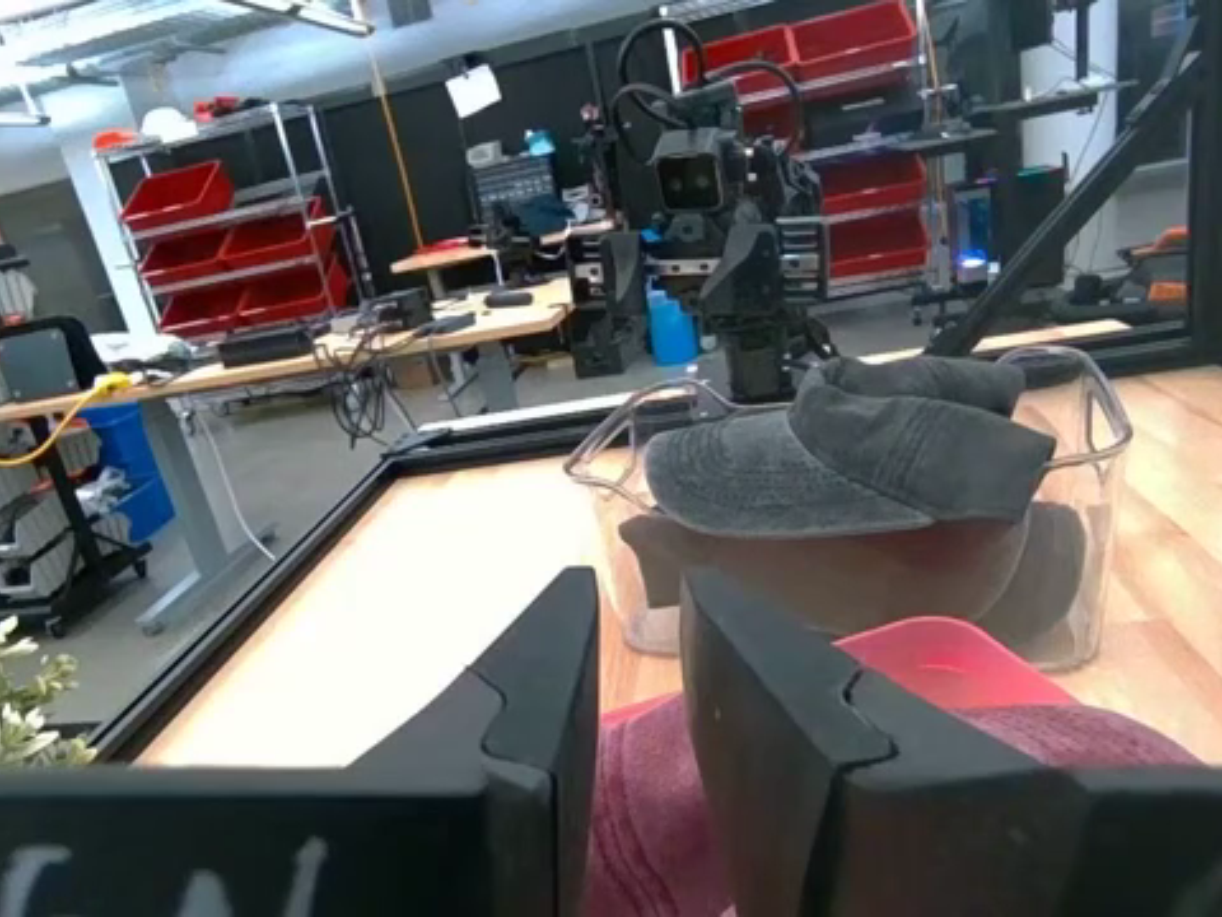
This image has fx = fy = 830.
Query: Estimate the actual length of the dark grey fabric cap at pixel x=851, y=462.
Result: around 18.0 centimeters
